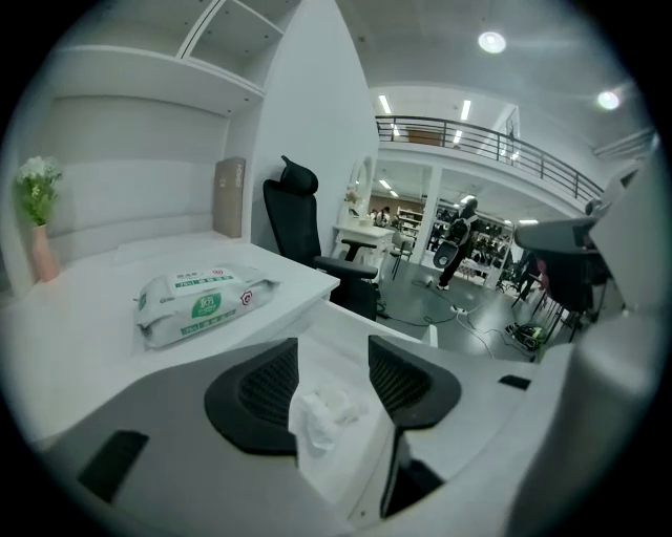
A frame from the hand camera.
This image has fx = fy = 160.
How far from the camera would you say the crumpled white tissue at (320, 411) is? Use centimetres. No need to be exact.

Looking through the camera, the crumpled white tissue at (320, 411) is about 19 cm away.

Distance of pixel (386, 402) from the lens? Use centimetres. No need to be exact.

From where the picture was taken, pixel (386, 402) is about 8 cm away.

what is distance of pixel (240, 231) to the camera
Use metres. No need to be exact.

Along the camera's viewing axis, pixel (240, 231) is 0.50 m out.

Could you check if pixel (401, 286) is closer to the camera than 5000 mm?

yes

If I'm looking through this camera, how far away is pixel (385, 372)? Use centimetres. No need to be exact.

In camera coordinates, pixel (385, 372) has a depth of 9 cm.

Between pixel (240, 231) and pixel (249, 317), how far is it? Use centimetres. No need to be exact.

The actual distance between pixel (249, 317) and pixel (240, 231) is close to 41 cm.

